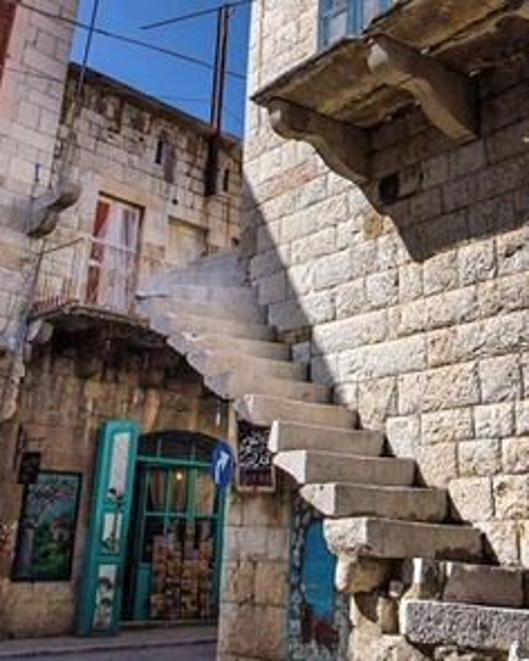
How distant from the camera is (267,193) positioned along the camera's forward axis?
24.1ft

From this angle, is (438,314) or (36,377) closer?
(438,314)

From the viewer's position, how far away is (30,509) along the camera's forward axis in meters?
12.1

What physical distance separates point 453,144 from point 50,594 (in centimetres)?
918

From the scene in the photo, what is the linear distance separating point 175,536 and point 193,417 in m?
1.79

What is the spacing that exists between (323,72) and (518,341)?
2.22 metres

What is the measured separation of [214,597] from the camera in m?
14.0

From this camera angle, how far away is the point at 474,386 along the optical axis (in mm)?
5069

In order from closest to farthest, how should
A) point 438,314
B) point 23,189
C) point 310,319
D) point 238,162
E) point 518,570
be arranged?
point 518,570 → point 438,314 → point 310,319 → point 23,189 → point 238,162

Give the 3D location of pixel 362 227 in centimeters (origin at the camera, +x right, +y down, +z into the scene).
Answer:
(75, -79, 620)

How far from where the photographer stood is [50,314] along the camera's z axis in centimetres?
1185

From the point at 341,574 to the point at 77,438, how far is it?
869cm

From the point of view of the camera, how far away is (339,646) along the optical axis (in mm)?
5733

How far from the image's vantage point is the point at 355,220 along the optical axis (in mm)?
6286

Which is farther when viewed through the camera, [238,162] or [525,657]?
[238,162]

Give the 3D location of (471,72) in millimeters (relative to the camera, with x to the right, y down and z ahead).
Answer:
(1405, -1742, 5291)

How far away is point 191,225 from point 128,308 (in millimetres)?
2081

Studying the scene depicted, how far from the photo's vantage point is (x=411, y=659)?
4167 millimetres

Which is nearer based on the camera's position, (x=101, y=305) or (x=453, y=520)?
(x=453, y=520)

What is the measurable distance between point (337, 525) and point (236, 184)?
11.5 meters

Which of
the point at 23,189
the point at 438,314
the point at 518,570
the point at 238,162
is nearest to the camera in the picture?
the point at 518,570

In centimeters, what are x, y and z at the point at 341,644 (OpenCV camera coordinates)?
(52, 200, 570)

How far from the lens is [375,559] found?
14.7 feet
